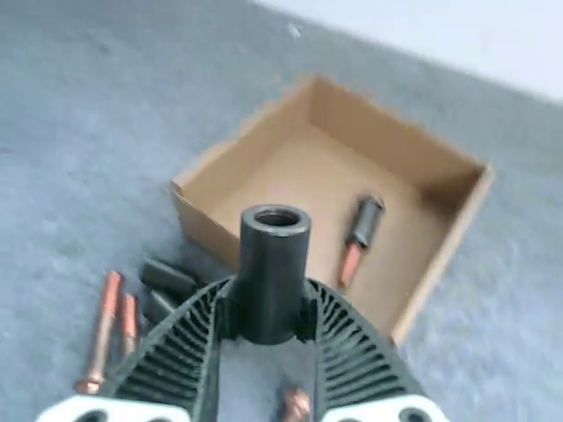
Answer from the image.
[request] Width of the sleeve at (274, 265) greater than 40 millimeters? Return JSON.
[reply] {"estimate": false}
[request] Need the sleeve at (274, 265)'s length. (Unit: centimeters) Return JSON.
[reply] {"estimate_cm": 4.1}
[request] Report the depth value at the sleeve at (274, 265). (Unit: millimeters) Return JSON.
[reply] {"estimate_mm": 105}
